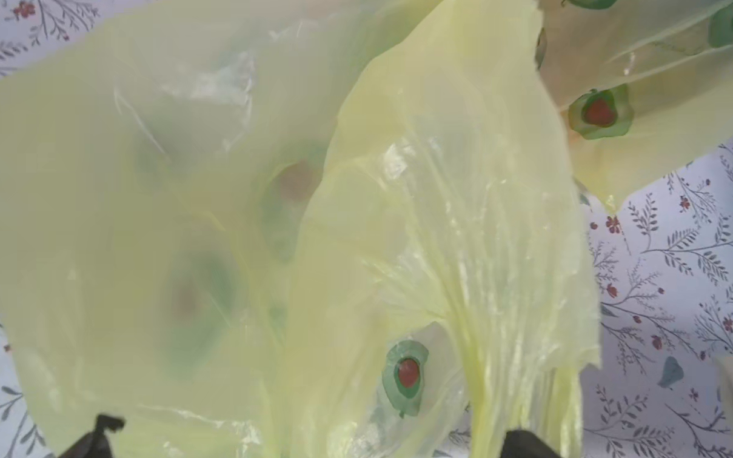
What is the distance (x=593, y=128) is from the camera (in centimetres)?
35.1

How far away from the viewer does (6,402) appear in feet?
0.65

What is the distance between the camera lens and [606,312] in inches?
14.35

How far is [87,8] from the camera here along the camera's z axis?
26.8 centimetres

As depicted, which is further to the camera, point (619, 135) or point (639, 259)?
point (639, 259)

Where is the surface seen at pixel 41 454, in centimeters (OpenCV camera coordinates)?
(-17.3, 11.3, 19.8)

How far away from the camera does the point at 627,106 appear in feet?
1.05

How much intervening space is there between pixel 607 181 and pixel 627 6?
0.476 ft

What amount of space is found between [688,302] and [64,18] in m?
0.55

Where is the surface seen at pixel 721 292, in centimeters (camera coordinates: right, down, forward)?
(32.4, 5.5, 42.0)

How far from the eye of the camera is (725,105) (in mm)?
286

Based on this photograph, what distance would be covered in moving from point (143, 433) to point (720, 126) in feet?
1.32

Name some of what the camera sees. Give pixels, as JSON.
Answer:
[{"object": "yellow bag", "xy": [205, 179]}]

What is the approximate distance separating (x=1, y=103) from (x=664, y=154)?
0.46 m

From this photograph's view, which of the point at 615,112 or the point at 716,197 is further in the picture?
the point at 716,197

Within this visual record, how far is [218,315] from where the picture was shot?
246mm

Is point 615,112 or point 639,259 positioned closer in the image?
point 615,112

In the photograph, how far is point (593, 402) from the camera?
13.19 inches
